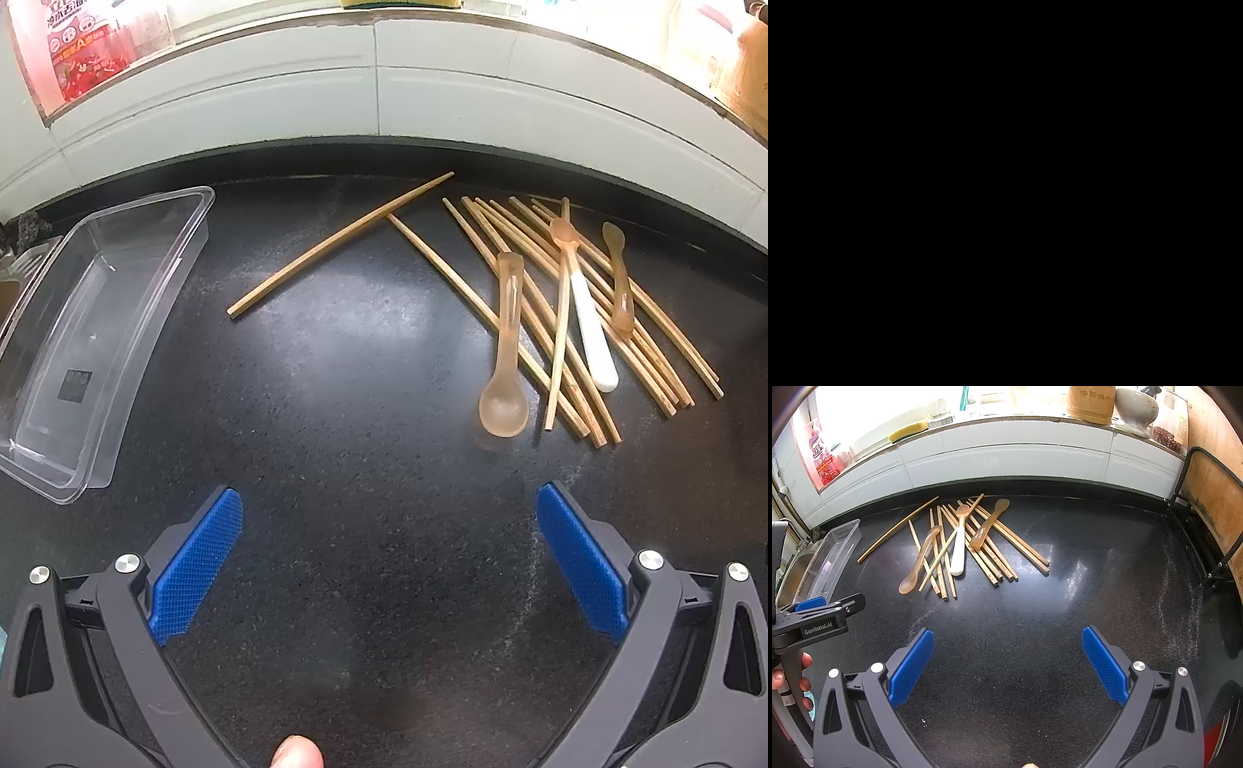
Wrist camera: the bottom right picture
Looking at the smaller amber spoon at (988, 527) and point (976, 581), the one further back is the smaller amber spoon at (988, 527).
Looking at point (864, 578) and point (1067, 667), the one further back is point (864, 578).
Looking at point (1125, 603) and the white-handled spoon at (958, 550), the one further back is the white-handled spoon at (958, 550).
Looking at point (1141, 515) and point (888, 579), the one further back is point (1141, 515).
The distance from the camera to the translucent amber spoon at (918, 565) is 0.259 metres.
